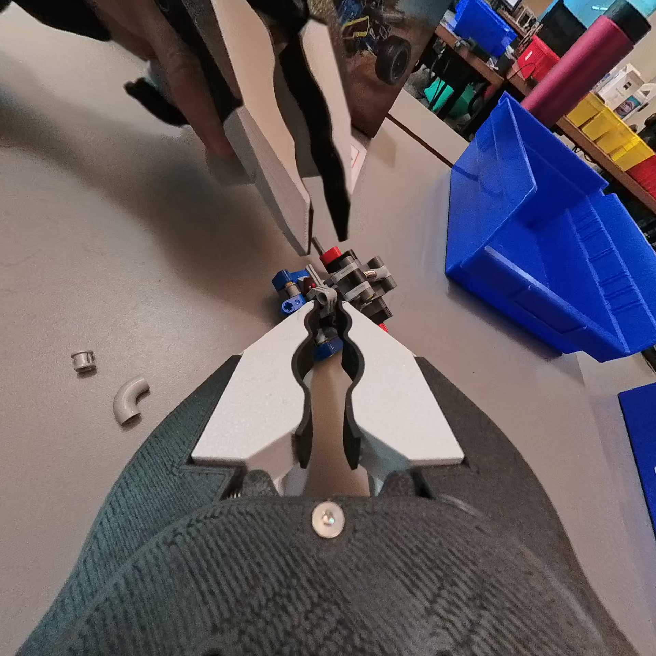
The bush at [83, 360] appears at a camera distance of 11.9 centimeters.
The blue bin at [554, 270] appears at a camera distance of 40.2 centimeters.
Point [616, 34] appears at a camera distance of 33.6 centimeters.
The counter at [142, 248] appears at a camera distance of 15.9 centimeters.
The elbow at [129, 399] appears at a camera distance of 11.9 centimeters.
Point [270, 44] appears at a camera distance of 11.6 centimeters.
